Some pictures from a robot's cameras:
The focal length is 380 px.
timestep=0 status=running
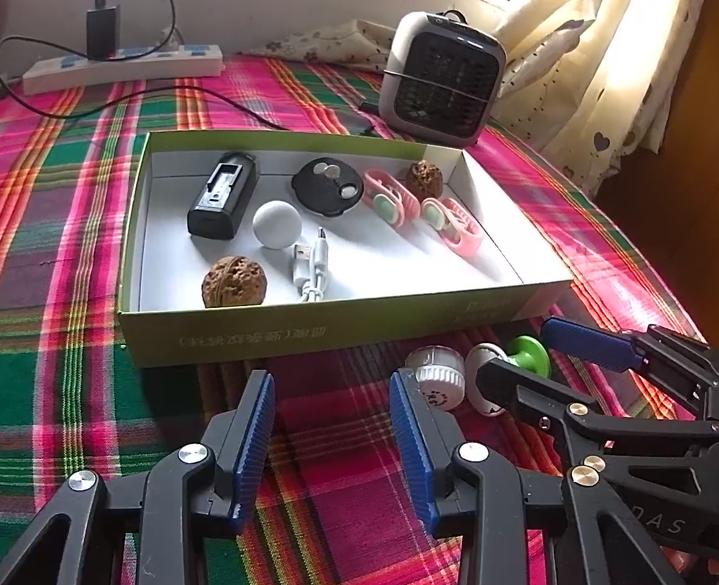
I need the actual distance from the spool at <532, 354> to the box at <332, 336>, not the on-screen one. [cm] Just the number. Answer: 9.5
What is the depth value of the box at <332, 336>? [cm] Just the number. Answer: 16.0
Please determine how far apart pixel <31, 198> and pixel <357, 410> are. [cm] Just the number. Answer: 24.3
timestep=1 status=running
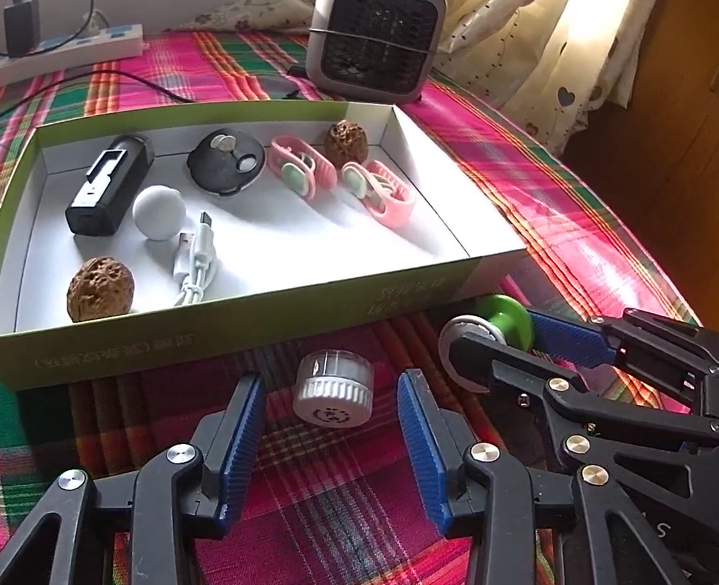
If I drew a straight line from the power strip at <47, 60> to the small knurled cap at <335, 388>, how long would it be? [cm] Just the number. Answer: 44.4
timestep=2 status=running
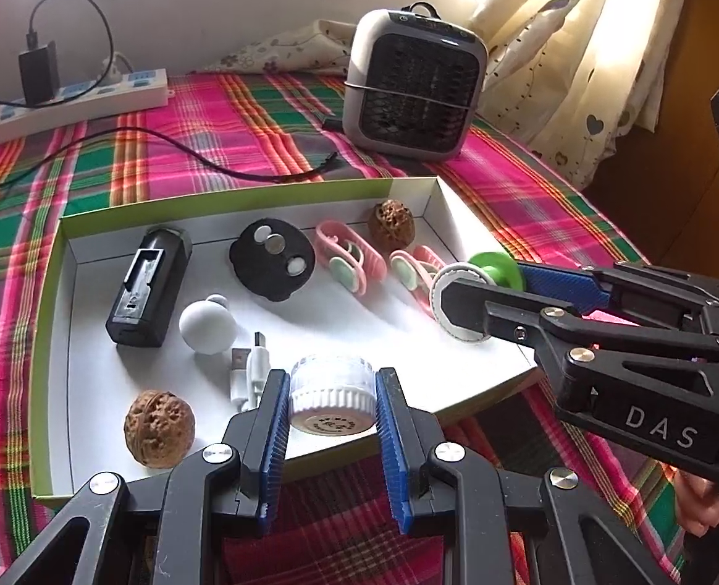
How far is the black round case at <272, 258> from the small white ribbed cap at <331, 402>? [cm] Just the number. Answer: 10.6
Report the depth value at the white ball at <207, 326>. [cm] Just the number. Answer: 15.2
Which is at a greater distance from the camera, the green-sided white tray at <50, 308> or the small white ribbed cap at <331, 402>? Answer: green-sided white tray
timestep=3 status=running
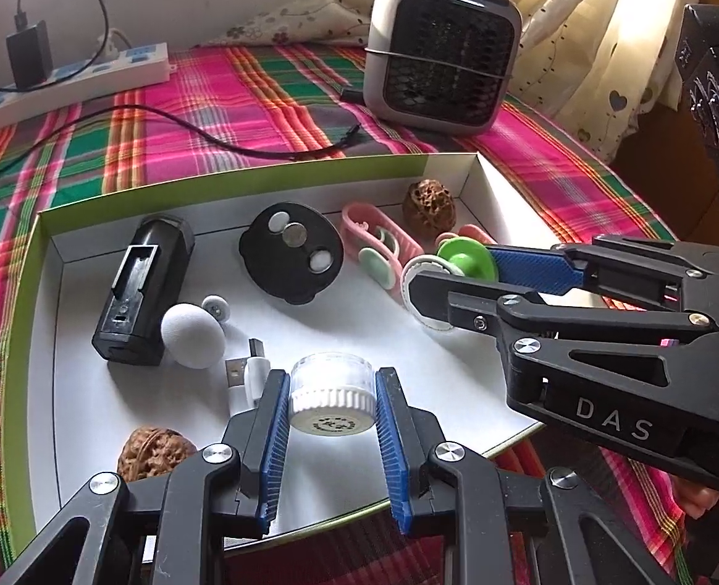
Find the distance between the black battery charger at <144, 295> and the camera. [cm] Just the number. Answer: 12.6
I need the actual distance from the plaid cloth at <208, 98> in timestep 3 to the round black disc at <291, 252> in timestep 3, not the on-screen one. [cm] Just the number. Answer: 21.6
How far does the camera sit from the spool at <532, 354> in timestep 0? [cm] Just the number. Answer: 16.7
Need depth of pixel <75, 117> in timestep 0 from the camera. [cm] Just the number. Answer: 24.6
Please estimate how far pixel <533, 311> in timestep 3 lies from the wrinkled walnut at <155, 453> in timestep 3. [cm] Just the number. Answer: 11.7
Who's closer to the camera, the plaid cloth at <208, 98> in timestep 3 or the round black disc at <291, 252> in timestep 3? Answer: round black disc
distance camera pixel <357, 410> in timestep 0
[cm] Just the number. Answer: 15.6
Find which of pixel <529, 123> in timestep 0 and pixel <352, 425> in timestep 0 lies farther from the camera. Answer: pixel <529, 123> in timestep 0
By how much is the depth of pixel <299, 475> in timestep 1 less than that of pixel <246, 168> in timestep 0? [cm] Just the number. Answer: 9.3
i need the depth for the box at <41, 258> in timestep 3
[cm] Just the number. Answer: 12.2
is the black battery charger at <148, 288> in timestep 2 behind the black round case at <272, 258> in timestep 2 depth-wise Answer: No
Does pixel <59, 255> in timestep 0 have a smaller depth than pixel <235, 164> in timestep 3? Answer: Yes
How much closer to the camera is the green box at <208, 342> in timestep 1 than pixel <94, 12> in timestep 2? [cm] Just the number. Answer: 18.5
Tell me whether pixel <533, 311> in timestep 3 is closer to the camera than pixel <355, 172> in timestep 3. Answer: Yes
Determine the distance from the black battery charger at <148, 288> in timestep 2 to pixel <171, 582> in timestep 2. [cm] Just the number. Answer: 14.1
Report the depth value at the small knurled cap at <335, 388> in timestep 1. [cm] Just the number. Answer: 11.6
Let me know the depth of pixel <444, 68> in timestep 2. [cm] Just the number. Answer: 27.3
